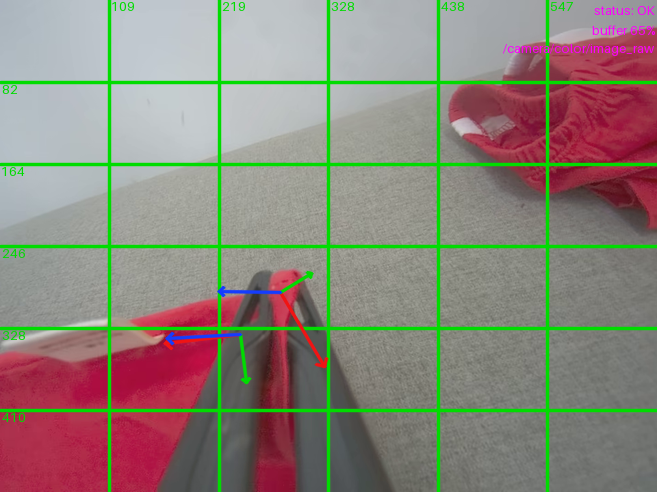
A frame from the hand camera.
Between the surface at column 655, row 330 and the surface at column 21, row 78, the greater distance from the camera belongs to the surface at column 21, row 78.
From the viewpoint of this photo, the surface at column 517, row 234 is 0.173 metres away.
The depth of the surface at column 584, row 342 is 0.132 metres.
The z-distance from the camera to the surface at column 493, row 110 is 0.234 metres.
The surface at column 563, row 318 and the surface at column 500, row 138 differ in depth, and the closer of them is the surface at column 563, row 318.
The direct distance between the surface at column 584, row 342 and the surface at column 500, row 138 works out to 0.140 metres.
